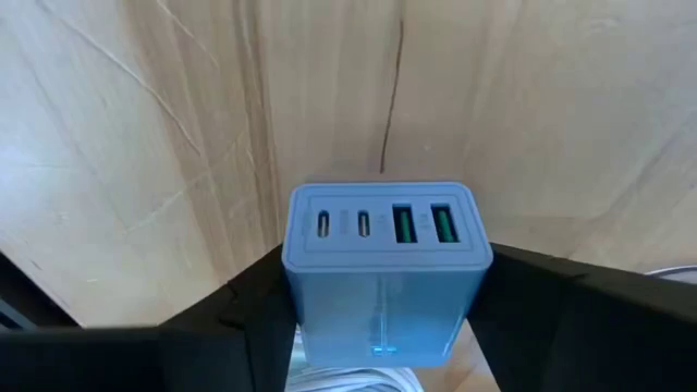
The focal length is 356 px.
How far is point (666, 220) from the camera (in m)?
0.103
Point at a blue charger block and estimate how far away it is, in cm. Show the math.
Pixel: (381, 267)
Edge pixels: (287, 275), (485, 275)
Apparent size = 485 - 287 = 198 px
Real size: about 4.2 cm
Distance = focal length * real size / apparent size = 356 * 4.2 / 198 = 7.6 cm
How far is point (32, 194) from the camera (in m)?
0.095
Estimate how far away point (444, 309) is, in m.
0.085
